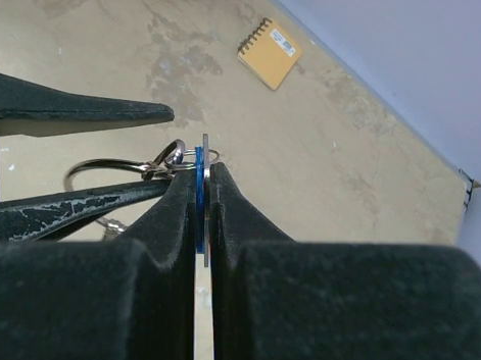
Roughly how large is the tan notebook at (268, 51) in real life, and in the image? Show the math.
True span ≈ 8.5 cm
Endpoints: (251, 34), (289, 71)
Span in the image = √((289 - 251)² + (71 - 34)²) = 53 px
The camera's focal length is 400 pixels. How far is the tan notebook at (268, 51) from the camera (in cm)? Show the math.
Depth = focal length · true span / span in the image = 400 · 8.5 / 53 = 64.2 cm
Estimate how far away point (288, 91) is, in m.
0.640
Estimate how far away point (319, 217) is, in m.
0.588
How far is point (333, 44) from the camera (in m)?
0.715
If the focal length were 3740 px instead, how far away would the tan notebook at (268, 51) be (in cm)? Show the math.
Depth = focal length · true span / span in the image = 3740 · 8.5 / 53 = 599.8 cm
